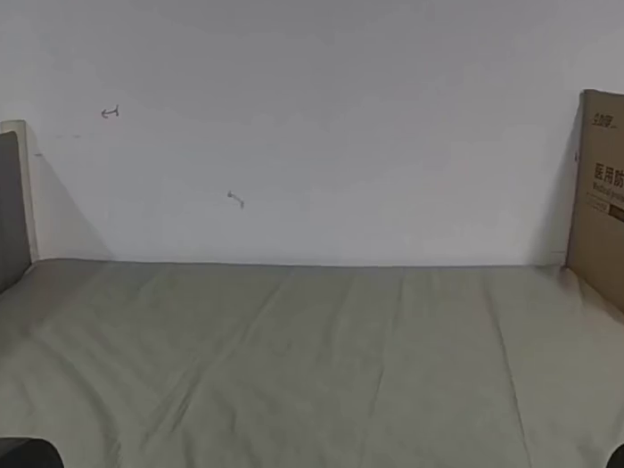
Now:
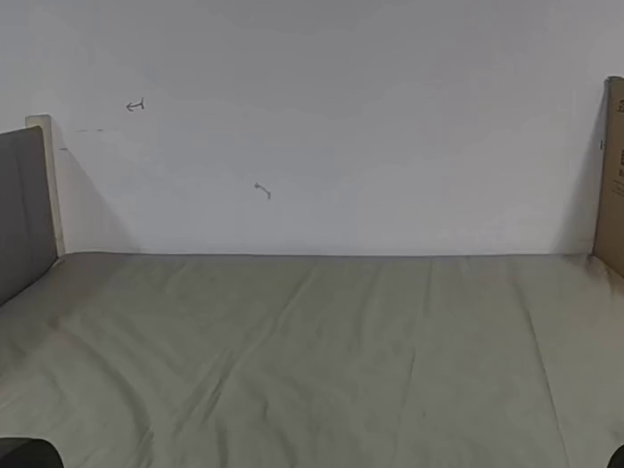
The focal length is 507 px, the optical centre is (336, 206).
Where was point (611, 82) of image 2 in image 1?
[587, 95]
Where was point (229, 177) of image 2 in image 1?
[202, 186]
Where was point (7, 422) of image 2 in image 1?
out of view
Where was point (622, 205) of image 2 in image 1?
[595, 218]
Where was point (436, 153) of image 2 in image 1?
[409, 165]
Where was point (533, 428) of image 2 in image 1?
[499, 442]
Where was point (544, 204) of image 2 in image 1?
[517, 216]
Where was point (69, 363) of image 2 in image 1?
[39, 372]
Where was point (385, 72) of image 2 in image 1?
[359, 83]
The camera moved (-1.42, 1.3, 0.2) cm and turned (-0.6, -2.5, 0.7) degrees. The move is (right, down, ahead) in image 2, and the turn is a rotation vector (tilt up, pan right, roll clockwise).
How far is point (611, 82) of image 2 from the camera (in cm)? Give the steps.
In image 1: (587, 95)
Lens distortion: too large to triangulate
Depth by eye ≈ 122.0 cm
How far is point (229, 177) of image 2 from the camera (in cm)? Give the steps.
In image 1: (202, 186)
Lens distortion: small
Without the rotation = (202, 186) rotated by (0.6, 2.5, -0.7) degrees = (225, 182)
Shift in y = 182 − 177 = 5 px, too small to triangulate
Depth by eye ≈ 128.2 cm
